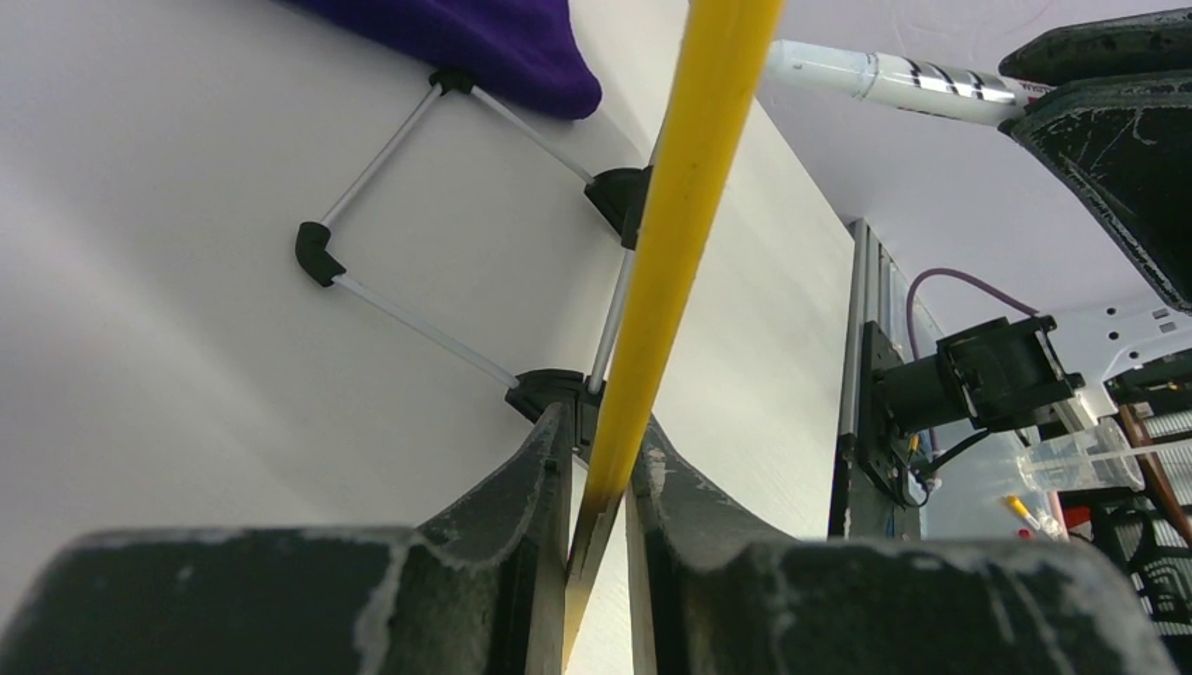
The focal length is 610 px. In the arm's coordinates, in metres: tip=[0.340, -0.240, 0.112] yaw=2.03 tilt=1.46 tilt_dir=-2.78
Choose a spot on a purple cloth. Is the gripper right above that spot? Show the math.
Purple cloth: at (498, 38)
Going straight down, the gripper lands at: (405, 508)
Offset right in the image ≈ 0.000 m
Offset up in the image ≈ 0.255 m
Image right, in the arm's axes = (cos(yaw), sin(yaw)) = (cos(2.03), sin(2.03)) = (-0.443, 0.896)
Image up, in the arm's axes = (-sin(yaw), cos(yaw)) = (-0.896, -0.443)
Move = offset right × image right + offset up × image up = 0.000 × (-0.443, 0.896) + 0.255 × (-0.896, -0.443) = (-0.228, -0.113) m
New position = tip + move = (0.340, -0.240) + (-0.228, -0.113) = (0.112, -0.353) m
Distance to move = √((-0.228)² + (-0.113)²) = 0.254 m
Lined up (within 0.02 m)? 0.254 ≥ 0.02, so no
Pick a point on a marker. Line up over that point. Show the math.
Marker: at (962, 94)
Going straight down, the gripper lands at: (405, 508)
Offset right in the image ≈ 0.024 m
Offset up in the image ≈ 0.049 m
Image right, in the arm's axes = (cos(yaw), sin(yaw)) = (cos(2.03), sin(2.03)) = (-0.443, 0.896)
Image up, in the arm's axes = (-sin(yaw), cos(yaw)) = (-0.896, -0.443)
Move = offset right × image right + offset up × image up = 0.024 × (-0.443, 0.896) + 0.049 × (-0.896, -0.443) = (-0.055, 0.000) m
New position = tip + move = (0.340, -0.240) + (-0.055, 0.000) = (0.285, -0.240) m
Distance to move = √((-0.055)² + 0.000²) = 0.055 m
Lined up to begin with (within 0.02 m)? 0.055 ≥ 0.02, so no
